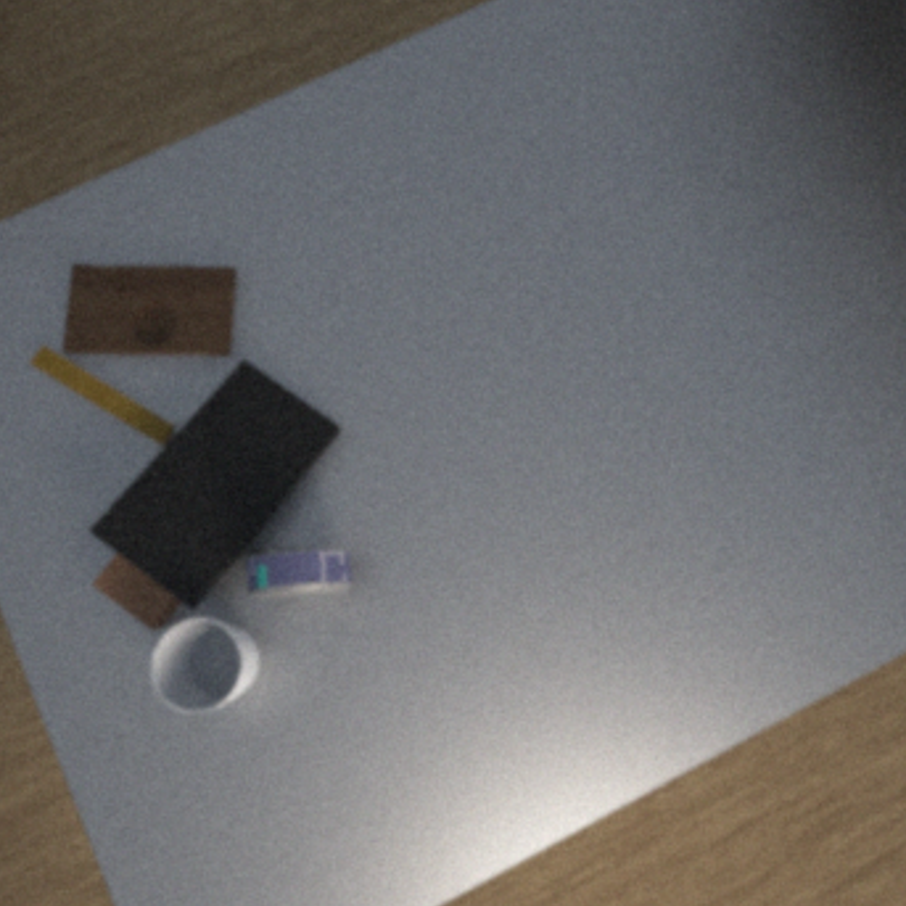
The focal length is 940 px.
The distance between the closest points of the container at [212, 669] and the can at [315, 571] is 0.029 meters.
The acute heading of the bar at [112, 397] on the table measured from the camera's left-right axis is 31°.
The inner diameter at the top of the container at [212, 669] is 0.069 meters.
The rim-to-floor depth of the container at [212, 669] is 0.078 meters.
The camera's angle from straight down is 11°.
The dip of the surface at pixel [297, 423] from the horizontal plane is 11°.
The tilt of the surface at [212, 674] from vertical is 89°.
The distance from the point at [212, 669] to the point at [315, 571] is 0.148 meters.
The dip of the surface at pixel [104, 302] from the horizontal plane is 0°.
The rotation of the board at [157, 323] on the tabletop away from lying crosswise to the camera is 1°.
